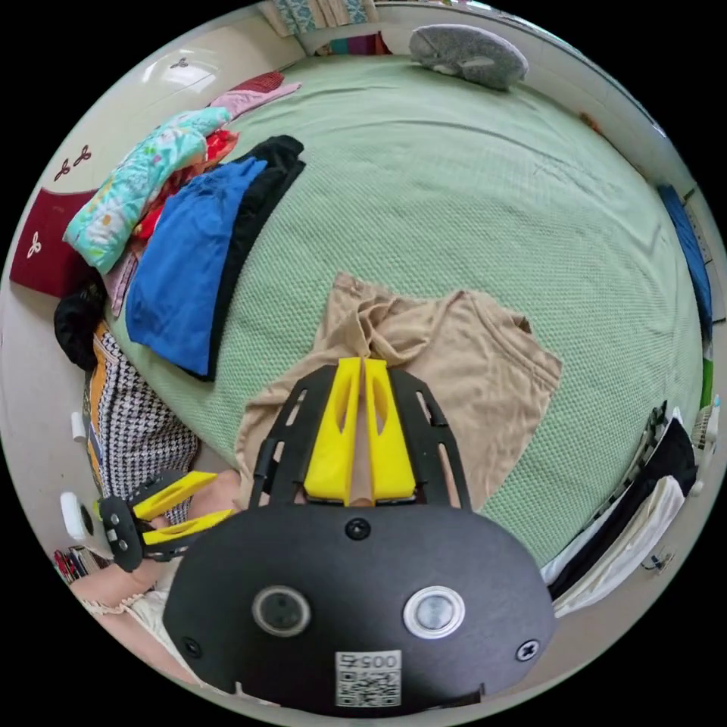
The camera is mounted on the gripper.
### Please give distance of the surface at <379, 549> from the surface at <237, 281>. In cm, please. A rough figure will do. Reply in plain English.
Going straight from the surface at <379, 549> to the surface at <237, 281> covers 31cm.

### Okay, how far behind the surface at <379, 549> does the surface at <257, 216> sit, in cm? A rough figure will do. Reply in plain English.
The distance from the camera to the surface at <257, 216> exceeds that to the surface at <379, 549> by 17cm.

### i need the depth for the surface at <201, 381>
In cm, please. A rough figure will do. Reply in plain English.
Measured from the camera, the surface at <201, 381> is 25cm away.

